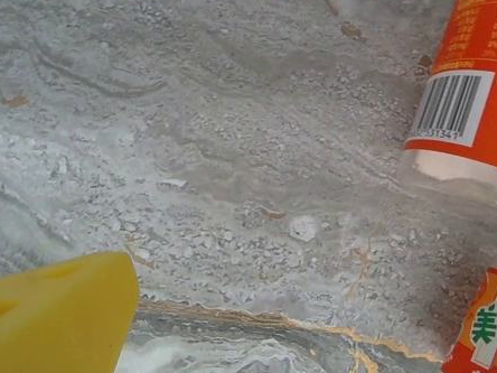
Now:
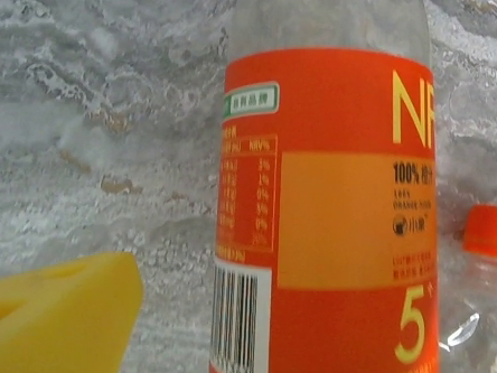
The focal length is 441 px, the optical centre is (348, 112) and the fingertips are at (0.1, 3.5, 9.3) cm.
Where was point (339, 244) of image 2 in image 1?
out of view
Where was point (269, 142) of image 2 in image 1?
out of view
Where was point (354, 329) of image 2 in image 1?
out of view
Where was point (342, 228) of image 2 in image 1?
out of view
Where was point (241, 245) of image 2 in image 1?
[471, 58]
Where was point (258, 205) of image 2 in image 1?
[493, 32]
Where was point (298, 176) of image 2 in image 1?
out of view
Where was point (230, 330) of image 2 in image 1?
[445, 111]
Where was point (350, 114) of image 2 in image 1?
out of view
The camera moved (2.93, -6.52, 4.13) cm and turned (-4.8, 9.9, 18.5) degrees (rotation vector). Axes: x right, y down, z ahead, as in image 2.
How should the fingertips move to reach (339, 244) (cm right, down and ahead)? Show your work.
In image 1: out of view, so can't triangulate
Depth by eye ≈ 9.1 cm
Right of the camera = (x − centre x) × depth / focal length = (339 − 348) × 9.1 / 441 = -0.2 cm
Down from the camera = (y − centre y) × depth / focal length = (244 − 112) × 9.1 / 441 = 2.7 cm
From the fingertips = (right, down, depth) − fingertips = (-0.2, 2.7, 9.1) − (0.1, 3.5, 9.3) = (-0.3, -0.8, -0.2) cm
Between the fingers? yes
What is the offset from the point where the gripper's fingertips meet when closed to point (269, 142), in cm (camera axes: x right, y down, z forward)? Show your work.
In image 1: out of view, so can't triangulate
Depth by eye ≈ 9.7 cm
Right of the camera = (x − centre x) × depth / focal length = (269 − 348) × 9.7 / 441 = -1.7 cm
Down from the camera = (y − centre y) × depth / focal length = (142 − 112) × 9.7 / 441 = 0.7 cm
From the fingertips = (right, down, depth) − fingertips = (-1.7, 0.7, 9.7) − (0.1, 3.5, 9.3) = (-1.8, -2.8, 0.4) cm
Between the fingers? no
